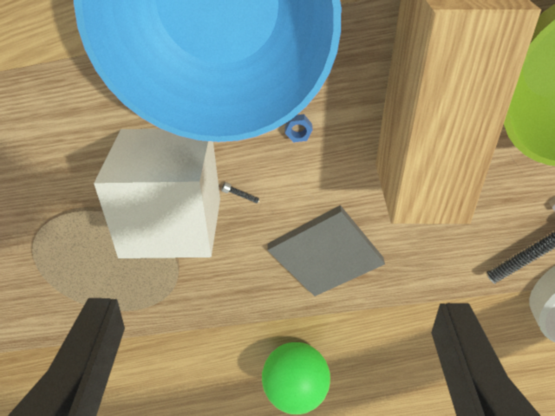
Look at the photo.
(1) Is the coaster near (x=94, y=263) left or right of the robot hand?
(A) right (B) left
Solution: B
(2) Lateral offset direction of the block near (x=448, y=103) relative to the TCP: left or right?
(A) right (B) left
Solution: A
(3) Fingers closer to the block near (x=159, y=195) or pixel (x=426, y=407)?
(A) pixel (x=426, y=407) (B) the block near (x=159, y=195)
Solution: B
